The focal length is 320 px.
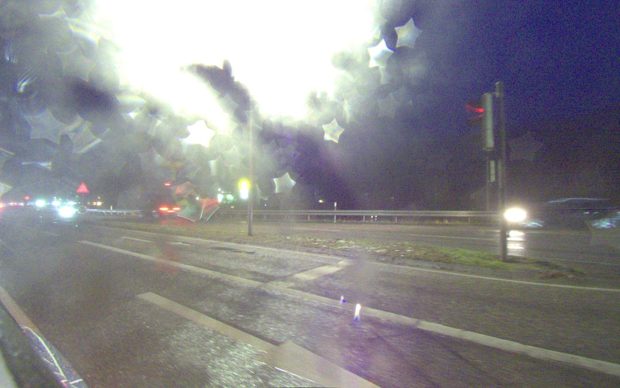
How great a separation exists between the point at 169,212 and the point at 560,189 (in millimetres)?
28551

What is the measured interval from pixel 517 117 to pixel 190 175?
3000 cm

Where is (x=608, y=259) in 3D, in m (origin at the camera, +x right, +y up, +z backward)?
(6.55, -1.39, -6.96)

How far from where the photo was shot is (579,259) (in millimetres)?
6870

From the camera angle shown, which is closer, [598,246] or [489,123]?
[489,123]

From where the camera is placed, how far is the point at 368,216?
23.3m

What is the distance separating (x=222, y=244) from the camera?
1058cm

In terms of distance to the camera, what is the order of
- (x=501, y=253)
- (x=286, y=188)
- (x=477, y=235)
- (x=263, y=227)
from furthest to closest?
(x=286, y=188) > (x=263, y=227) > (x=477, y=235) > (x=501, y=253)

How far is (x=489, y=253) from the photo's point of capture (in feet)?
23.5

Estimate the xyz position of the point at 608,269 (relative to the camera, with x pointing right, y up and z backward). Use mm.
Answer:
(5727, -1394, -6076)

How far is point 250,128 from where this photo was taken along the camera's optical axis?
11906 millimetres

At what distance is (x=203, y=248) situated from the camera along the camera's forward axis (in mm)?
9838

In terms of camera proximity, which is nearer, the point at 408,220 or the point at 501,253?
the point at 501,253

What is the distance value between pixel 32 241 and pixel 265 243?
960 centimetres

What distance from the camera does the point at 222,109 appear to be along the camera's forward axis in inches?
84.2

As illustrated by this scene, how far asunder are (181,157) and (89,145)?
7.98 m

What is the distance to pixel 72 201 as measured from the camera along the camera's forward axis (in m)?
24.8

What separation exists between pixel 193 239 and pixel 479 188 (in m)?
23.9

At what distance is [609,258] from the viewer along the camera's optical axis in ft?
23.3

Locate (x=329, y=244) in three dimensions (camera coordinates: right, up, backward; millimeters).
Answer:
(685, -1392, -8911)

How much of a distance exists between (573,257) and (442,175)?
52.5ft

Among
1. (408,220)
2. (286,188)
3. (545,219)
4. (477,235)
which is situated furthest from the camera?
(286,188)

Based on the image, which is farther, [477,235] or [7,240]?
[7,240]
